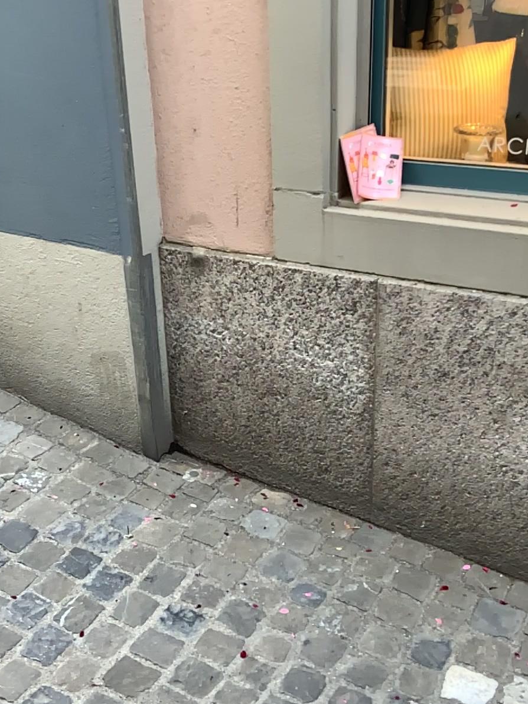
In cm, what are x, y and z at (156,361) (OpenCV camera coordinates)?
(-29, 3, 255)

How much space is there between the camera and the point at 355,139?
6.95ft

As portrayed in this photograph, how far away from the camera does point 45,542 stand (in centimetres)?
229

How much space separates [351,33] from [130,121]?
560 millimetres

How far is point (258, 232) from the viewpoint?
7.56 ft

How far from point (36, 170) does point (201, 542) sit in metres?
1.05

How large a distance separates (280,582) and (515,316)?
82 centimetres

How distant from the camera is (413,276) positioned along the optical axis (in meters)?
2.13

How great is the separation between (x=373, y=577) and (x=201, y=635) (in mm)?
451

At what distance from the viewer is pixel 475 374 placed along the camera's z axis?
213cm

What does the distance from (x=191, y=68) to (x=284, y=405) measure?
86 cm

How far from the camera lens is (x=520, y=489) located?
2.18 m

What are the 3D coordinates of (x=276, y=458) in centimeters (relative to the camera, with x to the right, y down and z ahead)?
(3, 28, 250)

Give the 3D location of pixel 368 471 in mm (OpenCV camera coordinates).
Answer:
(264, 302, 2367)

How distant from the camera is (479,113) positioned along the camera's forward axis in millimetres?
2277

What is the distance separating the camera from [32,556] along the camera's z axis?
88.4 inches

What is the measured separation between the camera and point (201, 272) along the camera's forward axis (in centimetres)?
242
